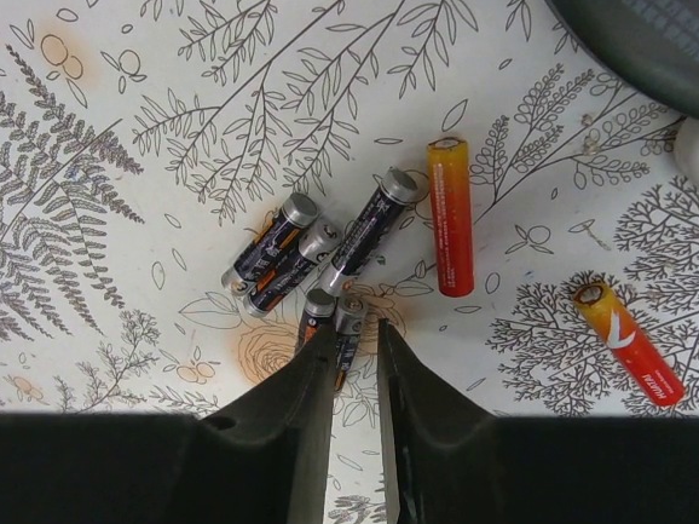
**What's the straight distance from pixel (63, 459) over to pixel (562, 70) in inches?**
Approximately 4.5 inches

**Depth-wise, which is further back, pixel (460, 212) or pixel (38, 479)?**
Pixel (460, 212)

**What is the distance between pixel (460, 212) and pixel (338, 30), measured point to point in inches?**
Approximately 2.1 inches

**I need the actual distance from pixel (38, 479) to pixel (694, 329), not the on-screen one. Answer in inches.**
Approximately 6.0 inches

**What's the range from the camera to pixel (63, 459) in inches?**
Approximately 1.3 inches

